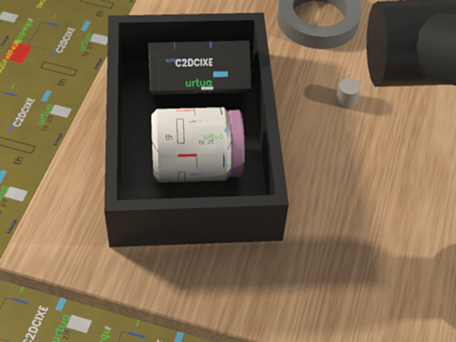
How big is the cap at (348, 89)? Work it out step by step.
True span ≈ 3.9 cm
Edges: (345, 108), (351, 78)
Apparent span = √((351 − 345)² + (108 − 78)²) = 31 px
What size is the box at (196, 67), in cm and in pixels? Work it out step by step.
True span ≈ 12.2 cm
Edges: (150, 68), (250, 66)
Apparent span = √((250 − 150)² + (68 − 66)²) = 100 px
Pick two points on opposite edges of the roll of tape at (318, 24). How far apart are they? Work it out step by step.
True span ≈ 10.9 cm
Edges: (278, 24), (358, 24)
Apparent span = 358 − 278 = 80 px
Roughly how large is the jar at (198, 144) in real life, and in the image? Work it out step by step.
True span ≈ 10.5 cm
Edges: (152, 146), (244, 143)
Apparent span = √((244 − 152)² + (146 − 143)²) = 92 px
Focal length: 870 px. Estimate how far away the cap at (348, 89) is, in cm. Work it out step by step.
Depth = focal length × true span / apparent span = 870 × 3.9 / 31 = 109.5 cm
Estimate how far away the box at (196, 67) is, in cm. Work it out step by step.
Depth = focal length × true span / apparent span = 870 × 12.2 / 100 = 106.1 cm
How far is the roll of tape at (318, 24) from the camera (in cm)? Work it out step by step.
Depth = focal length × true span / apparent span = 870 × 10.9 / 80 = 118.5 cm
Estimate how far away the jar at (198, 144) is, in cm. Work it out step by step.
Depth = focal length × true span / apparent span = 870 × 10.5 / 92 = 99.3 cm
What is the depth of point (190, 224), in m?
0.970
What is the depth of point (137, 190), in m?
1.041
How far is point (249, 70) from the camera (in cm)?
106.2
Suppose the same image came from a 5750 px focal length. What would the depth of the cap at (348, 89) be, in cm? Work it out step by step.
Depth = focal length × true span / apparent span = 5750 × 3.9 / 31 = 723.4 cm
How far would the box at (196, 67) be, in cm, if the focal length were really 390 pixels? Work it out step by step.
Depth = focal length × true span / apparent span = 390 × 12.2 / 100 = 47.6 cm
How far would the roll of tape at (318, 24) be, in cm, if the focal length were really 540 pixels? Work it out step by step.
Depth = focal length × true span / apparent span = 540 × 10.9 / 80 = 73.6 cm
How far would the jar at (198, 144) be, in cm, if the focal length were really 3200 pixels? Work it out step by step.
Depth = focal length × true span / apparent span = 3200 × 10.5 / 92 = 365.2 cm
